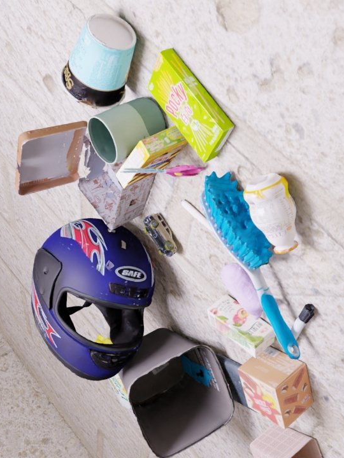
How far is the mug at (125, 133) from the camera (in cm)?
97.1
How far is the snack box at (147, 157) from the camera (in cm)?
96.3
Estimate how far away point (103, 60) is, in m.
0.88
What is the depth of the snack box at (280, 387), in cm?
102.0
